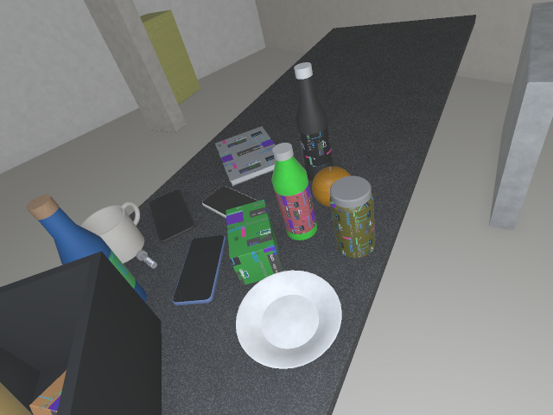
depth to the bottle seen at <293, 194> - 52.3 centimetres
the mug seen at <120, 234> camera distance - 62.1 centimetres
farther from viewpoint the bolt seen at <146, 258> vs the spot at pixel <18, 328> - The bolt seen at <146, 258>
